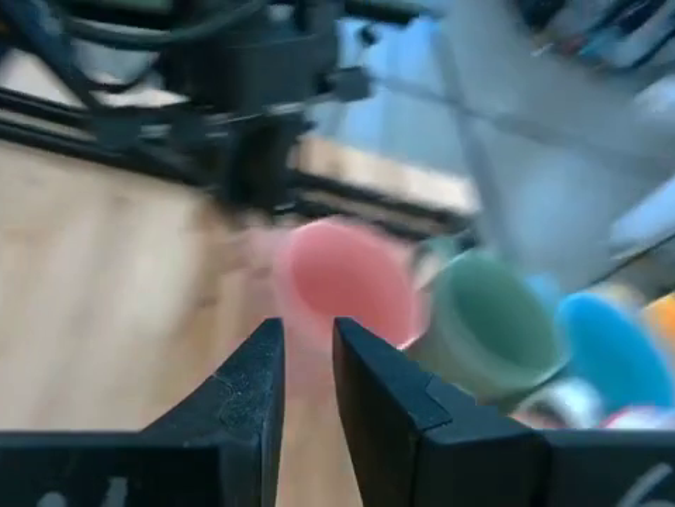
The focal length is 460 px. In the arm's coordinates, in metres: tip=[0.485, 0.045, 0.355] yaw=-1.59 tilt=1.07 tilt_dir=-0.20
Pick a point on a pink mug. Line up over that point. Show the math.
Pink mug: at (343, 282)
Going straight down, the gripper lands: below the image
Gap right in the image ≈ 0.073 m
Gap up in the image ≈ 0.112 m
Image right, in the arm's axes = (cos(yaw), sin(yaw)) = (cos(-1.59), sin(-1.59)) = (-0.019, -1.000)
Image up, in the arm's axes = (-sin(yaw), cos(yaw)) = (1.000, -0.019)
Move = gap right × image right + gap up × image up = 0.073 × (-0.019, -1.000) + 0.112 × (1.000, -0.019) = (0.111, -0.075) m
New position = tip + move = (0.485, 0.045) + (0.111, -0.075) = (0.596, -0.030) m
Distance to move = √(0.111² + (-0.075)²) = 0.134 m
Already lined up (within 0.02 m)? 0.134 ≥ 0.02, so no
